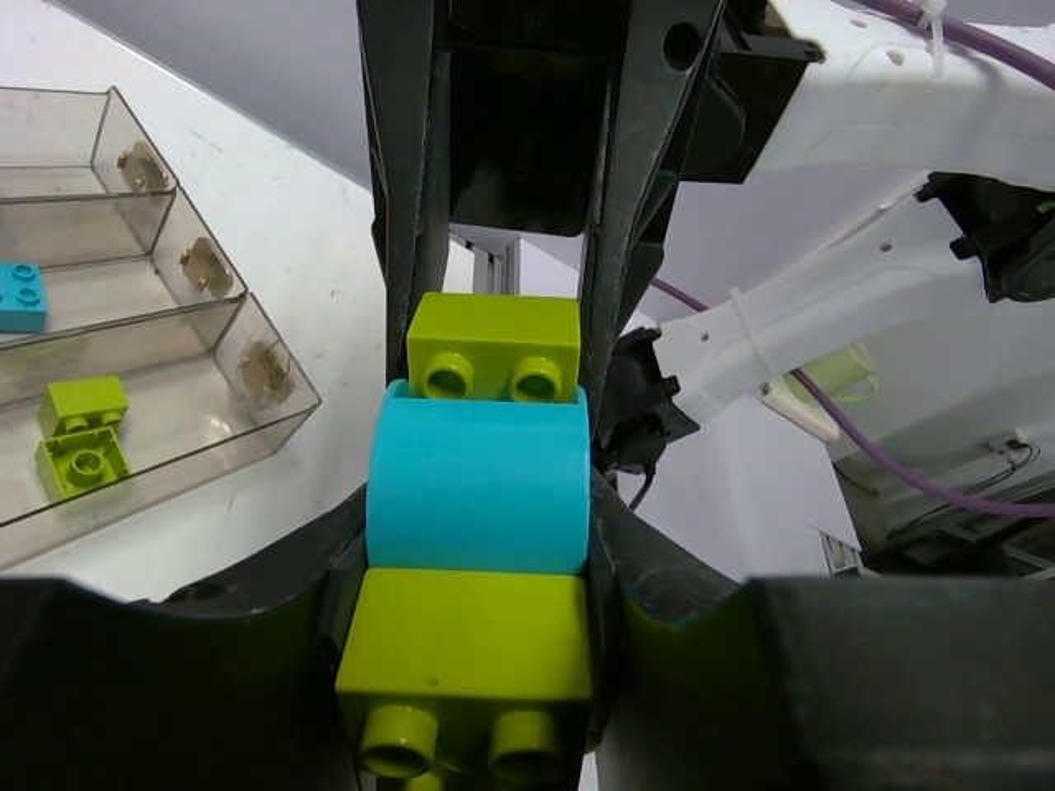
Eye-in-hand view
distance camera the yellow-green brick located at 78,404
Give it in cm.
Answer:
31.7 cm.
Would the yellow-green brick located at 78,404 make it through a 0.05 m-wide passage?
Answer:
Yes.
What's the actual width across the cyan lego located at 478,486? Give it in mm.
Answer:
32 mm.
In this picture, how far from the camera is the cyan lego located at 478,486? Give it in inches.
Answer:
3.6 in.
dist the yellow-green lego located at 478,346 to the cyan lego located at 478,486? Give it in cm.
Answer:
3.0 cm.
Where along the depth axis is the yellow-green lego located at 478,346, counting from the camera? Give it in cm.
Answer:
11.2 cm.
